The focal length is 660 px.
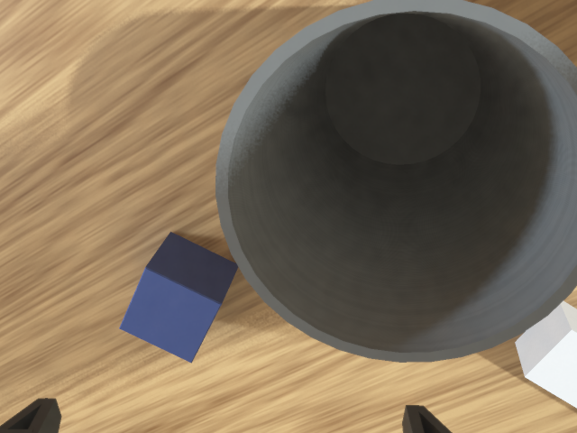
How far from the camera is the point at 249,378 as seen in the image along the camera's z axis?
0.312m

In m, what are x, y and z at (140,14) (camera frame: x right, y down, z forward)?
(-0.056, -0.076, 0.250)

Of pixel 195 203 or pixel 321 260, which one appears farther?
pixel 195 203

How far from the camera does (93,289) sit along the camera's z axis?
304 mm

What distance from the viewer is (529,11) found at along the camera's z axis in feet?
0.755

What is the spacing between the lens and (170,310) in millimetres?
263

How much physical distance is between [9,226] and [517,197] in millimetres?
219

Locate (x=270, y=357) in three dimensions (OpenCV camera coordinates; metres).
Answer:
(-0.008, 0.065, 0.306)

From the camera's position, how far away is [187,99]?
261 mm

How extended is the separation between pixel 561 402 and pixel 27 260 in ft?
0.812

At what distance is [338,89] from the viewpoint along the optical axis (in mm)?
247

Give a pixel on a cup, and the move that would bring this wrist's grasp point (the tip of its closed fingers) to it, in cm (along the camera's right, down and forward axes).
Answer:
(416, 179), offset (5.7, -5.1, 11.5)

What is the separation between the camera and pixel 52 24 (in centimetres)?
25.6

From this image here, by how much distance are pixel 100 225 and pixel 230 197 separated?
149mm

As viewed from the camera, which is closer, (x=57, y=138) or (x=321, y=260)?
(x=321, y=260)

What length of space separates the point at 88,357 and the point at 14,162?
0.101 meters

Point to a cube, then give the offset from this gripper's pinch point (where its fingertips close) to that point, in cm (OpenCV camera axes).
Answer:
(178,297), offset (-3.2, -0.6, 13.3)

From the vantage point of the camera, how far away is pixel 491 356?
288 mm
